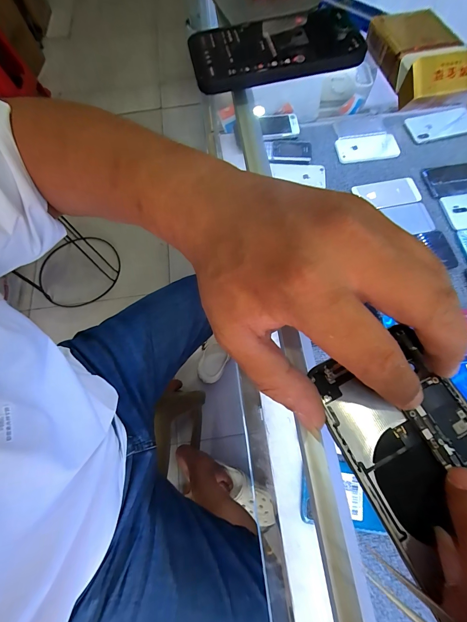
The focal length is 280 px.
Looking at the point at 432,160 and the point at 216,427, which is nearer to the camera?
the point at 432,160

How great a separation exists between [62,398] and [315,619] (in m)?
0.389

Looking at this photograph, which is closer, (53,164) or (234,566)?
(53,164)

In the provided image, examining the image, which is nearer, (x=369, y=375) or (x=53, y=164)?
(x=369, y=375)

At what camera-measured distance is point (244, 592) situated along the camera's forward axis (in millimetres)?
427

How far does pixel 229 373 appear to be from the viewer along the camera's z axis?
3.429 ft

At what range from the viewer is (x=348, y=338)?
4.27 inches

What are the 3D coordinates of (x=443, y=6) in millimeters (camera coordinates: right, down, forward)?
(358, -520, 464)

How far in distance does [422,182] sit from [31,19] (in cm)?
229.1

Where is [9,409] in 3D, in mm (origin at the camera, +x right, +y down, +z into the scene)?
(-177, 78, 227)

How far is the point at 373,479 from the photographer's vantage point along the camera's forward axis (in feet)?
0.453

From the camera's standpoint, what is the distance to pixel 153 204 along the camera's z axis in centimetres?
16.7

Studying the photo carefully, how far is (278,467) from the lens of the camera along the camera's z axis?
38.7 centimetres

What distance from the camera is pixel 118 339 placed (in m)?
0.548

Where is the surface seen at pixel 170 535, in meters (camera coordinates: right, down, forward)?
(-0.100, 0.360, 0.455)

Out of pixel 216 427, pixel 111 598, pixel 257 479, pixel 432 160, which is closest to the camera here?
pixel 111 598

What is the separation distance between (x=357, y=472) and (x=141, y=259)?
1.249 metres

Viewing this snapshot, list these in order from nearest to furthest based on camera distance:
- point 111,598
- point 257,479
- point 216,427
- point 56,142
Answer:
point 56,142 → point 111,598 → point 257,479 → point 216,427

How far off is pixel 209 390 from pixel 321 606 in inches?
29.22

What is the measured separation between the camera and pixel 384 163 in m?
0.556

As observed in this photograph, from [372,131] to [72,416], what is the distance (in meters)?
0.733

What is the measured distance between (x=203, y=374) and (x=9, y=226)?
0.870 m

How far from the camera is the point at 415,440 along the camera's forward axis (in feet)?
0.463
